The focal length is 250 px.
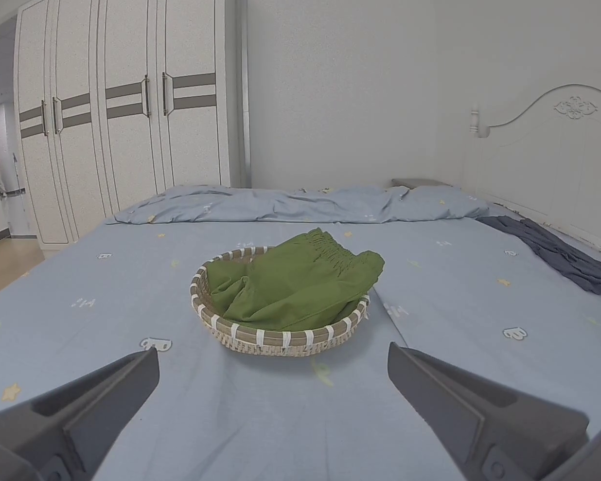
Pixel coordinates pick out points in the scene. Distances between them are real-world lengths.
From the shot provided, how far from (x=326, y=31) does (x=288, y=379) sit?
210.8cm

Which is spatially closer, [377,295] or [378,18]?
[377,295]

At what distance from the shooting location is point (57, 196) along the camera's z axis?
48.73 inches

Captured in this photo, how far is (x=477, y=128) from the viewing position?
1356 millimetres

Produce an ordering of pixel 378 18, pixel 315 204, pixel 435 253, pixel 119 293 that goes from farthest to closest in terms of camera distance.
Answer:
1. pixel 378 18
2. pixel 315 204
3. pixel 435 253
4. pixel 119 293

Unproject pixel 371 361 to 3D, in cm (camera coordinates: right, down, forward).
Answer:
(10.2, 17.0, 33.4)

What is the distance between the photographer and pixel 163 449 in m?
0.19

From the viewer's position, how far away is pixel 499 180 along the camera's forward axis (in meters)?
1.24

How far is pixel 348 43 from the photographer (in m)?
1.56

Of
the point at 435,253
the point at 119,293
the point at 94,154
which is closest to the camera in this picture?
the point at 119,293

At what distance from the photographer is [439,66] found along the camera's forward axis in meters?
1.64

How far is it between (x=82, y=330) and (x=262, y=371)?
32.3cm

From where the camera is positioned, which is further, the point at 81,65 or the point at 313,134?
the point at 313,134

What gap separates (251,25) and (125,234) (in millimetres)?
1705

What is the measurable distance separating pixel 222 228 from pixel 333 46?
165.5 centimetres

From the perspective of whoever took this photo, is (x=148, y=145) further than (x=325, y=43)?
No

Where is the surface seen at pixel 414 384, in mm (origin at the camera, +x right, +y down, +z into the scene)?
(42, 52, 82)

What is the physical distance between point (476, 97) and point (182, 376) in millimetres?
2005

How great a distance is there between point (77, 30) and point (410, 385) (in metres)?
2.07

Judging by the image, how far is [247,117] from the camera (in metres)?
1.69

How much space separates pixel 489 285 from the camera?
512mm

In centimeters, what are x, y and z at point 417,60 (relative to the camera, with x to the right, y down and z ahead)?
(97.3, -141.6, 165.2)

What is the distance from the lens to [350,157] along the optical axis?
1892 millimetres
